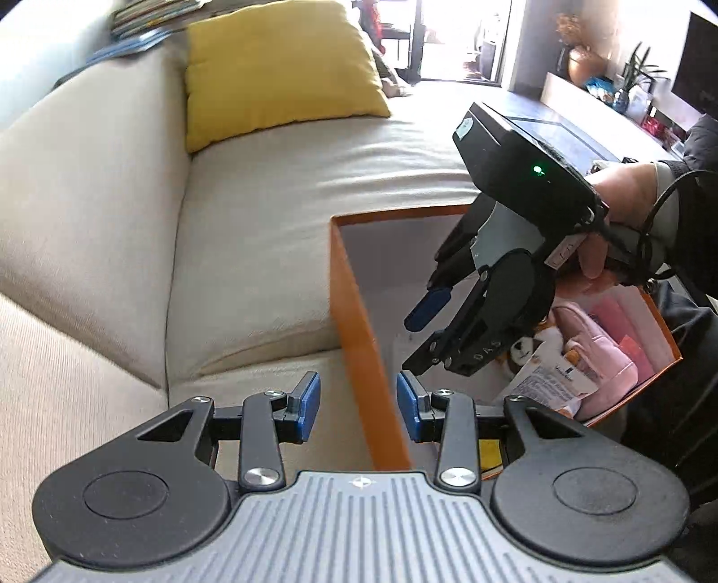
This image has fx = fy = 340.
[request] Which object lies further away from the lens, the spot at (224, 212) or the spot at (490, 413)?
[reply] The spot at (224, 212).
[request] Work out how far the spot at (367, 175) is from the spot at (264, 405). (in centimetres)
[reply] Approximately 44.9 cm.
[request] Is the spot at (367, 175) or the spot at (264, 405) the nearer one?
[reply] The spot at (264, 405).
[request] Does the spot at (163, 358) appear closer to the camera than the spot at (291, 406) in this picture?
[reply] No.
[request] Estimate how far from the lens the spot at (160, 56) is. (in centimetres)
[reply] Approximately 50.0 cm.
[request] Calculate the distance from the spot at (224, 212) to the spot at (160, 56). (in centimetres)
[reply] Approximately 51.2 cm.
